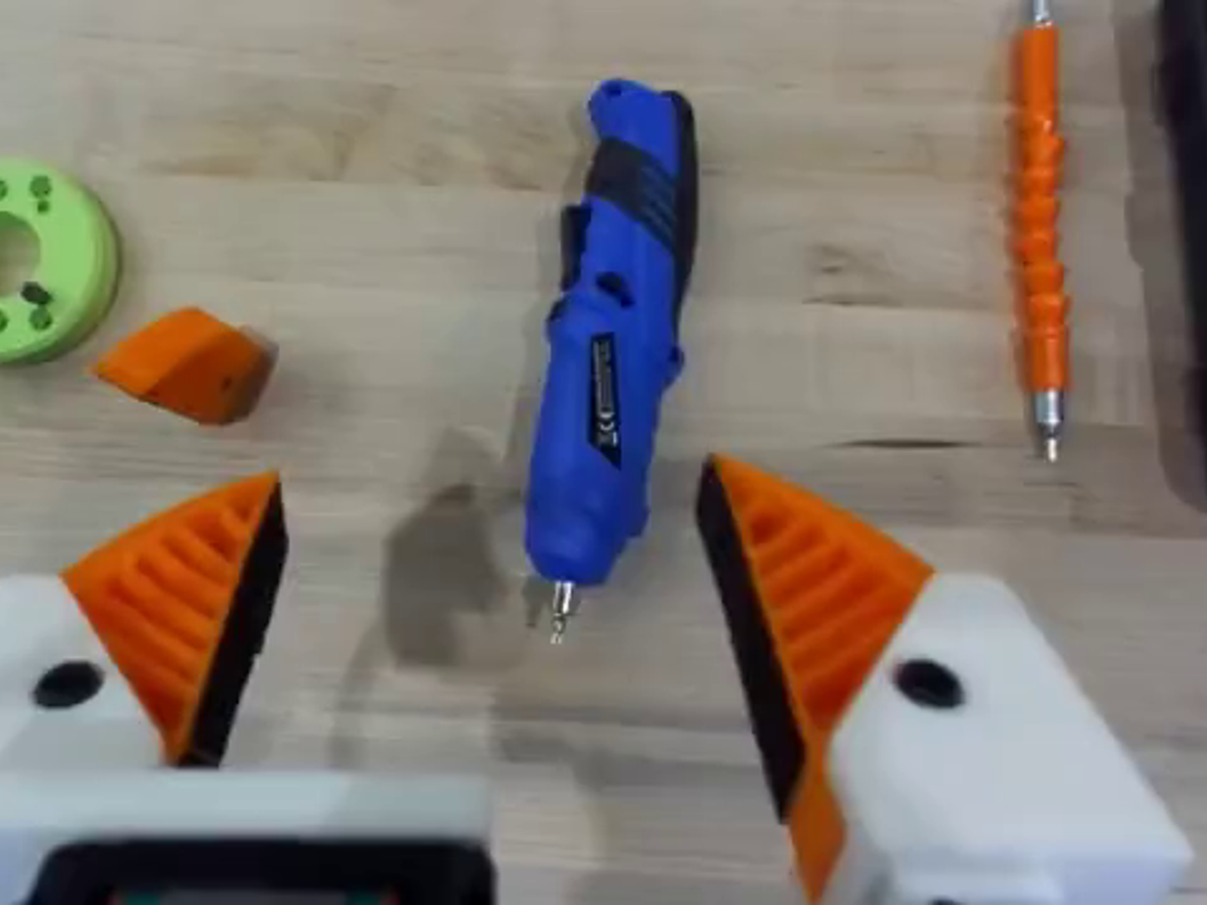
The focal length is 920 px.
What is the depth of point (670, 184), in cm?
36.5
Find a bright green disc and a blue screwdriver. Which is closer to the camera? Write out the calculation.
Bright green disc: at (8, 252), depth ≈ 40.7 cm
Blue screwdriver: at (612, 378), depth ≈ 35.0 cm
Comparison: 35.0 < 40.7
Closer to the camera: blue screwdriver
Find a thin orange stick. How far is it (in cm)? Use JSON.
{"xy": [1037, 227], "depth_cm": 38.3}
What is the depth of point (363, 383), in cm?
39.7
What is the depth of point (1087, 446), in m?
0.385
